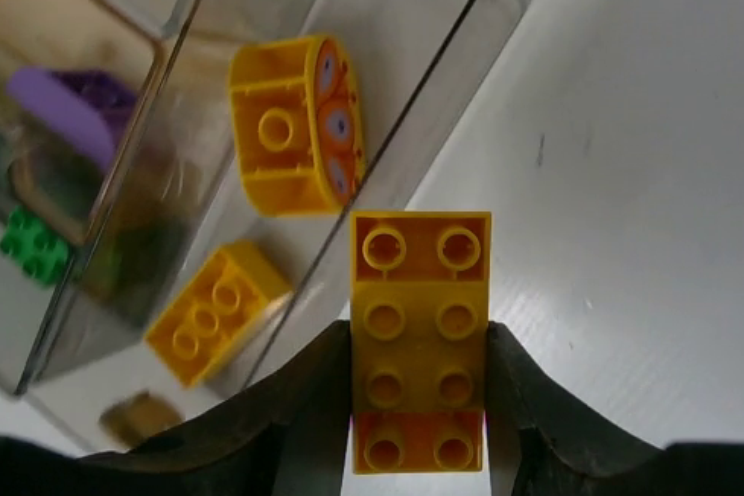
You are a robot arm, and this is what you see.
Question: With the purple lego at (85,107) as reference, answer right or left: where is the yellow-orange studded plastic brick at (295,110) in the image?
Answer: right

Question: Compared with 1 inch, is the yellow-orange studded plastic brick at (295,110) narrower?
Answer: No.

